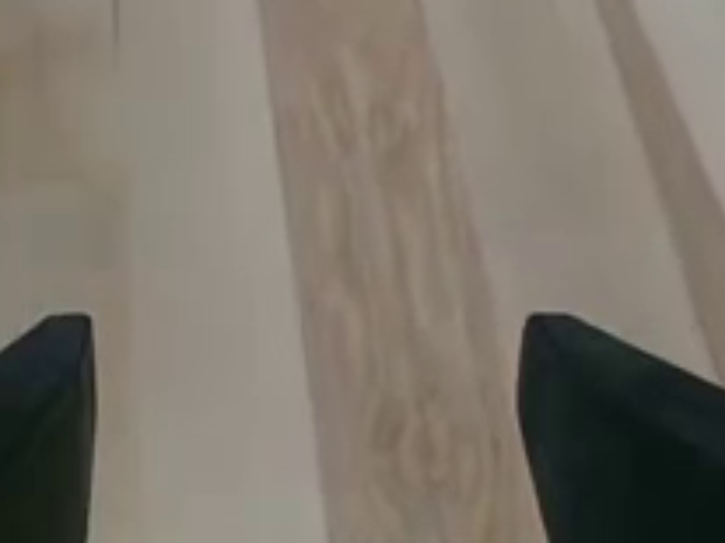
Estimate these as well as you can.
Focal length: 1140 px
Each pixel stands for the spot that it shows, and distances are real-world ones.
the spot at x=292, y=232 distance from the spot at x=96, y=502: 3.3 inches.
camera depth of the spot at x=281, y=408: 10.9 inches.
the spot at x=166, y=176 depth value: 12.1 inches.
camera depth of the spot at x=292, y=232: 11.6 inches.
